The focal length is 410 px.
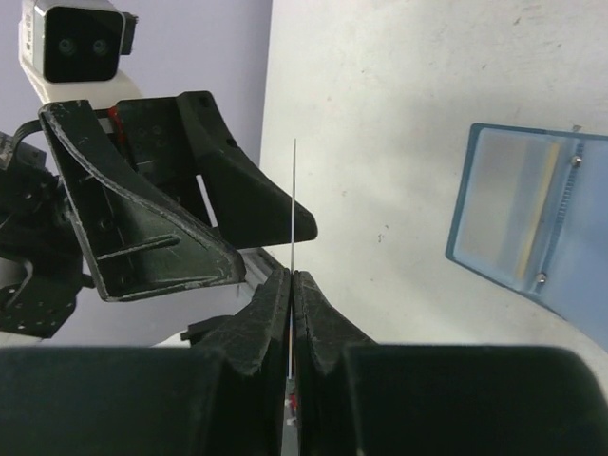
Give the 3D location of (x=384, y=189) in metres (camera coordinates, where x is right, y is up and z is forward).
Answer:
(0.077, 0.037, 0.399)

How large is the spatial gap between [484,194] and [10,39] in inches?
25.54

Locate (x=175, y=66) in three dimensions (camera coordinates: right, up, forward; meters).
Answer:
(-0.209, 0.262, 0.665)

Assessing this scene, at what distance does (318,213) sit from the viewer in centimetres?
52.2

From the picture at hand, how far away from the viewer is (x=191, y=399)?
31 mm

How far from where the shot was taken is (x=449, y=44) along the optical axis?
0.32m

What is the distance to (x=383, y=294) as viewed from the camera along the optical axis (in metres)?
0.40

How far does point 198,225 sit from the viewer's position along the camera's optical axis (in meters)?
0.18

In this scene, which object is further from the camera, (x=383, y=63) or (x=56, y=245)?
(x=383, y=63)

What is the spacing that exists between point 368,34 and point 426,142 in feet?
0.49

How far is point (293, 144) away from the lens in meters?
0.59

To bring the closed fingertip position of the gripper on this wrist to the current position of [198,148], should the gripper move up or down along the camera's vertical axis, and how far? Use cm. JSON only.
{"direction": "up", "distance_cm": 6.5}

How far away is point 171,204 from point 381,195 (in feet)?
0.85

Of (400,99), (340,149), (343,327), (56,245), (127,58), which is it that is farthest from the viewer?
(127,58)

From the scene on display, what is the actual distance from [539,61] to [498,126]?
46 mm

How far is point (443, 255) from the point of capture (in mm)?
331

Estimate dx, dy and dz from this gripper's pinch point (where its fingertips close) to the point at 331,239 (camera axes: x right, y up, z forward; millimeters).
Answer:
(37, 4, 346)

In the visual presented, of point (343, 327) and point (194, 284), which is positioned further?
point (194, 284)

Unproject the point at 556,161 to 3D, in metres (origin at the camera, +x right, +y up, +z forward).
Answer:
(0.146, 0.039, 0.239)

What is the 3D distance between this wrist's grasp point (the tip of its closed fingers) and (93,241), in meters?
0.11

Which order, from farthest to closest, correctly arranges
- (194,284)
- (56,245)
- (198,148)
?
(56,245) > (198,148) > (194,284)

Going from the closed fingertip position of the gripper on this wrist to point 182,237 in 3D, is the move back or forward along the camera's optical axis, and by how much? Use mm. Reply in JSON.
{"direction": "forward", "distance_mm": 32}

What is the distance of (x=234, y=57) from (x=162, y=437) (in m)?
0.74

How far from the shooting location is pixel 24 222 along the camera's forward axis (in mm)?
262

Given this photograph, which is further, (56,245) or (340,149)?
(340,149)

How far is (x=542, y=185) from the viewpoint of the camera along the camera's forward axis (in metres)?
0.25

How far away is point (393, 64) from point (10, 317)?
1.246 ft
